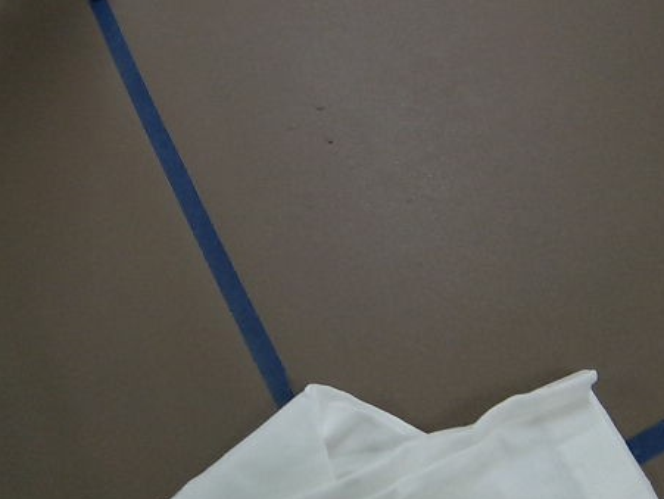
Along the viewing direction, how far away is the spot at pixel 464,53? In cm, please.

roughly 34.7 centimetres

The spot at pixel 61,50 or the spot at pixel 69,278: which one is nearer the camera?

the spot at pixel 69,278

Looking at this photo, what's the depth of the spot at pixel 72,374? In cm, please.

roughly 29.6 centimetres

Could you estimate how far the spot at pixel 570,233 is from the camera? In cm, please.

roughly 29.5 centimetres

Not the pixel distance, the real one: how far is the spot at pixel 61,50 from the spot at pixel 545,452? In cm, please.

roughly 32.4 centimetres

How far back from the lens is the spot at pixel 545,452? In cm, please.

roughly 25.6 centimetres

